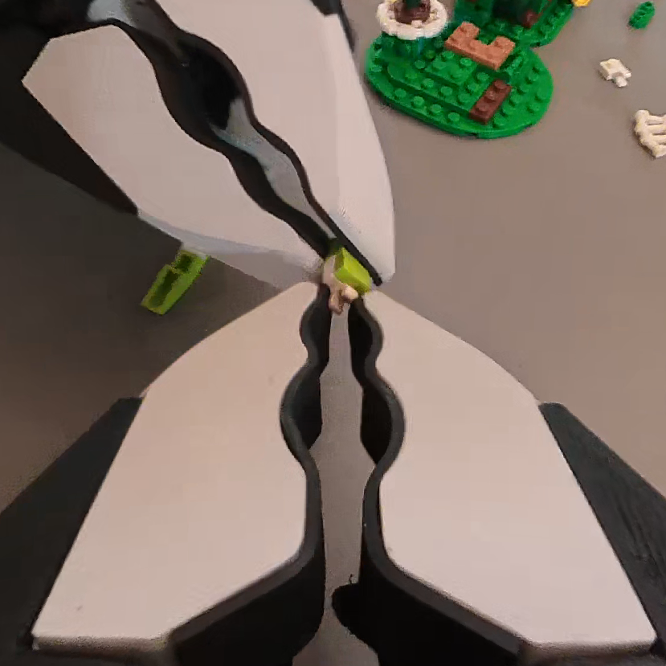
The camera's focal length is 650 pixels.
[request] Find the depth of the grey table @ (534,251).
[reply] 0.226 metres
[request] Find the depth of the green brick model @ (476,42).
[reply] 0.261 metres
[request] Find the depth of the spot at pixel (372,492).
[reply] 0.081 metres
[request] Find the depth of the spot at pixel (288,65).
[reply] 0.135 metres
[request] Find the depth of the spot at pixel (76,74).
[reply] 0.148 metres
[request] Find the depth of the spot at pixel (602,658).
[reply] 0.063 metres
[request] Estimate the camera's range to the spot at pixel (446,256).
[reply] 0.225 metres
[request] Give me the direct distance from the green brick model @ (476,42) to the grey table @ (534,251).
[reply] 0.096 metres
